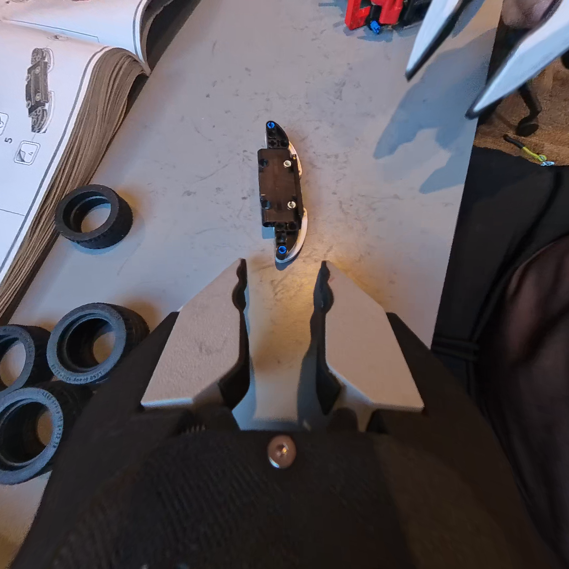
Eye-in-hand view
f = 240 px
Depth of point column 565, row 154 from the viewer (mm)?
Around 966 millimetres.
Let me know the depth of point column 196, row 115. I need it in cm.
Looks like 19.3 centimetres.
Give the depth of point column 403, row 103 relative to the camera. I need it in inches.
It's 7.5 inches away.
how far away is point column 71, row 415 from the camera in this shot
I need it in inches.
That's 4.7 inches.
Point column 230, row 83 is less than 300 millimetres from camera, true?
Yes.
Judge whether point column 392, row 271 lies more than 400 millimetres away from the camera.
No.
